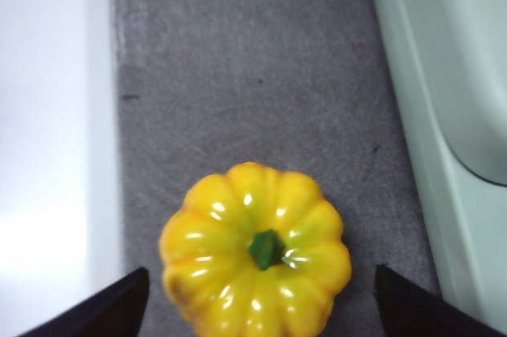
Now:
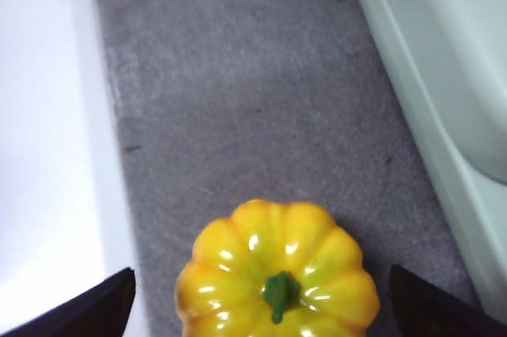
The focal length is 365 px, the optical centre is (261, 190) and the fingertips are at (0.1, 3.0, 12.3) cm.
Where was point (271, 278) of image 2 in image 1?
[259, 234]
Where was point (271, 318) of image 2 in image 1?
[256, 268]
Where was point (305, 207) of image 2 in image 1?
[299, 176]
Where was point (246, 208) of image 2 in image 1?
[243, 167]
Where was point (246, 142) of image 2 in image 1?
[244, 110]
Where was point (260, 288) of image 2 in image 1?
[248, 241]
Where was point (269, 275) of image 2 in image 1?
[258, 231]
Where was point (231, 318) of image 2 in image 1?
[215, 265]
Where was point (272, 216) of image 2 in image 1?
[267, 179]
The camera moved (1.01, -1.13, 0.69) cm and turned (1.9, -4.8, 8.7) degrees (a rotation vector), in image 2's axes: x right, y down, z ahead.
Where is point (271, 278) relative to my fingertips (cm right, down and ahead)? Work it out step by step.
Same point in image 1: (259, 234)
Lens distortion: small
With the camera's turn undone = (259, 234) rotated by (-1.9, 4.8, -8.7) degrees = (297, 244)
Disparity in y = 244 - 278 = -34 px
Pixels from centre = 244 - 190 = 54 px
Depth = (focal length * move down - pixels from centre * move ahead) / disparity = (365 * (-1.13) - 54 * 0.69) / (-34) = (-412.45 - 37.26) / (-34) = -449.71 / (-34) = 13.2 cm
Right of the camera = (x - centre x) * depth / focal length = (271 - 261) * 13.2 / 365 = 0.4 cm
Down from the camera = (y - centre y) * depth / focal length = (278 - 190) * 13.2 / 365 = 3.2 cm
From the fingertips = (right, down, depth) - fingertips = (0.4, 3.2, 13.2) - (0.1, 3.0, 12.3) = (0.3, 0.2, 0.9) cm
Between the fingers? maybe
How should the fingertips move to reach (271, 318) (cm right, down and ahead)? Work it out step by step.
Same point in image 1: (256, 268)
Lens distortion: small
With the camera's turn undone = (256, 268) rotated by (-1.9, 4.8, -8.7) degrees = (300, 279)
Disparity in y = 279 - 318 = -39 px
Pixels from centre = 279 - 190 = 89 px
Depth = (focal length * move down - pixels from centre * move ahead) / disparity = (365 * (-1.13) - 89 * 0.69) / (-39) = (-412.45 - 61.41) / (-39) = -473.86 / (-39) = 12.2 cm
Right of the camera = (x - centre x) * depth / focal length = (271 - 261) * 12.2 / 365 = 0.3 cm
Down from the camera = (y - centre y) * depth / focal length = (318 - 190) * 12.2 / 365 = 4.3 cm
From the fingertips = (right, down, depth) - fingertips = (0.3, 4.3, 12.2) - (0.1, 3.0, 12.3) = (0.2, 1.3, -0.1) cm
Between the fingers? maybe
